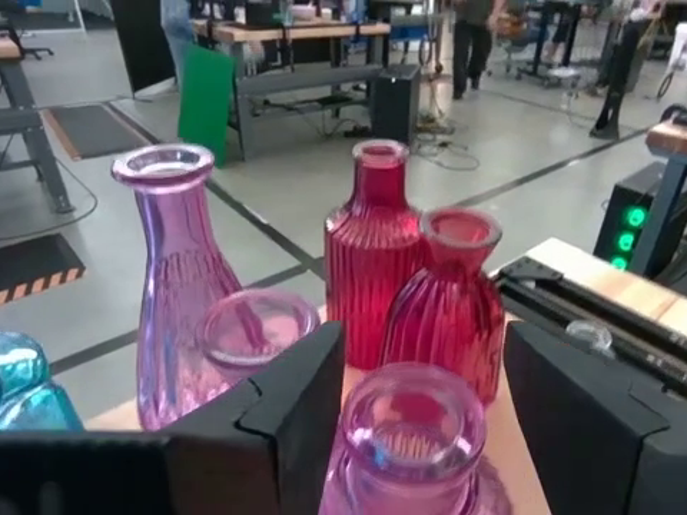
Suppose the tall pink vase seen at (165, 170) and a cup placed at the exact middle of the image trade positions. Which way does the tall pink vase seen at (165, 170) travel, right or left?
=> right
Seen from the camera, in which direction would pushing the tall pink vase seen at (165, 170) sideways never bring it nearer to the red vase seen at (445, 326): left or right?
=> left
